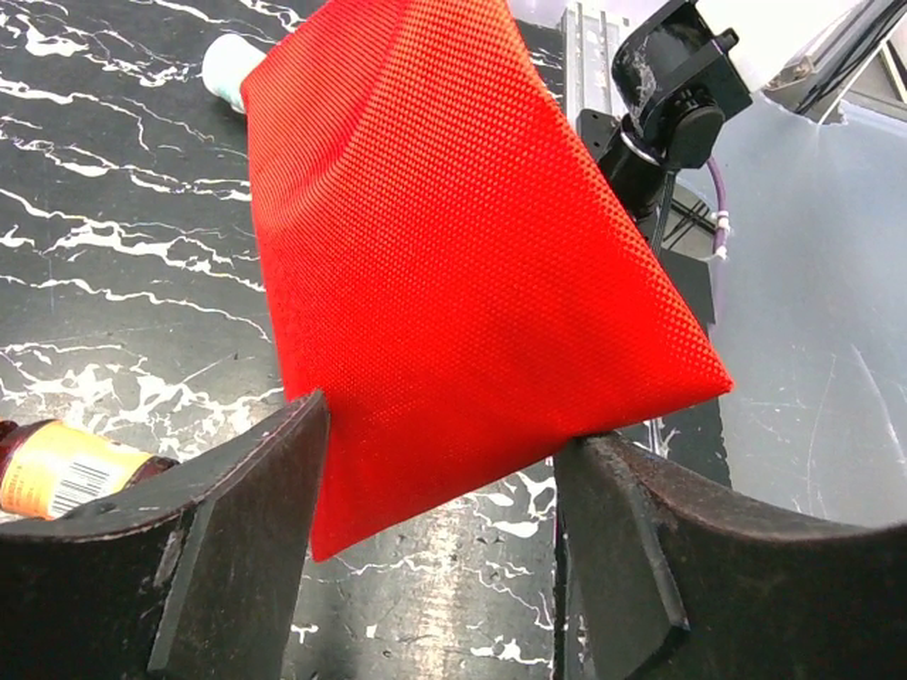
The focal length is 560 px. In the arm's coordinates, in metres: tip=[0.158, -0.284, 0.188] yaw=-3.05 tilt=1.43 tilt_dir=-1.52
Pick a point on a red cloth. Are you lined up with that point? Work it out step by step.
Red cloth: pixel (479, 310)
Where the gripper would land if lowered vertically: (436, 414)
Offset right in the image: about -0.001 m
Offset up in the image: about 0.006 m
Image right, in the arm's axes = (cos(yaw), sin(yaw)) = (cos(-3.05), sin(-3.05)) = (-0.996, -0.091)
Image up, in the arm's axes = (-sin(yaw), cos(yaw)) = (0.091, -0.996)
Move = offset right * image right + offset up * image up = -0.001 * (-0.996, -0.091) + 0.006 * (0.091, -0.996) = (0.002, -0.006) m
Target = tip + move = (0.158, -0.284) + (0.002, -0.006) = (0.160, -0.290) m
Distance to move = sqrt(0.002^2 + (-0.006)^2) = 0.006 m
Lined up (within 0.02 m)? 0.006 < 0.02, so yes
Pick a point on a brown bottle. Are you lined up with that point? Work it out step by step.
Brown bottle: pixel (58, 468)
Where the gripper would land if lowered vertically: (436, 414)
Offset right in the image: about -0.136 m
Offset up in the image: about 0.016 m, after correcting for the viewing angle (in raw pixels, the point is below the landing spot)
Image right, in the arm's axes = (cos(yaw), sin(yaw)) = (cos(-3.05), sin(-3.05)) = (-0.996, -0.091)
Image up, in the arm's axes = (-sin(yaw), cos(yaw)) = (0.091, -0.996)
Move = offset right * image right + offset up * image up = -0.136 * (-0.996, -0.091) + 0.016 * (0.091, -0.996) = (0.137, -0.004) m
Target = tip + move = (0.158, -0.284) + (0.137, -0.004) = (0.295, -0.288) m
Distance to move = sqrt(0.137^2 + (-0.004)^2) = 0.137 m
Lined up (within 0.02 m)? 0.137 >= 0.02, so no
